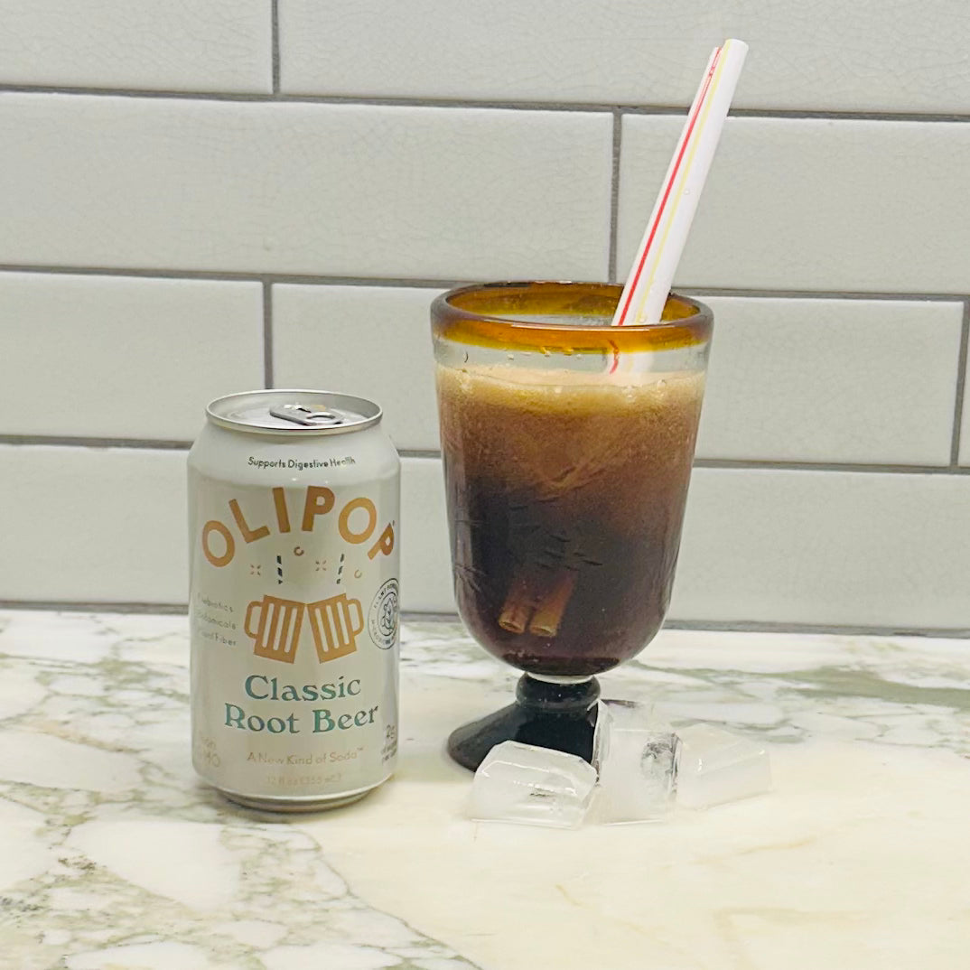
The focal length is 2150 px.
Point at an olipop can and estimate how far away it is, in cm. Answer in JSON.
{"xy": [293, 600], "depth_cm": 65.7}
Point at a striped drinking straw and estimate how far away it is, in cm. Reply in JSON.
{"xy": [680, 191], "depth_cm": 67.2}
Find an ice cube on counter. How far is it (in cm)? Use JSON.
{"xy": [533, 787], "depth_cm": 68.9}
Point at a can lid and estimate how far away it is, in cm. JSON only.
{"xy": [293, 411], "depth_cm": 67.2}
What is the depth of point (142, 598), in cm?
86.3
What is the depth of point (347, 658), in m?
0.668
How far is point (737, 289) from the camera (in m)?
0.822
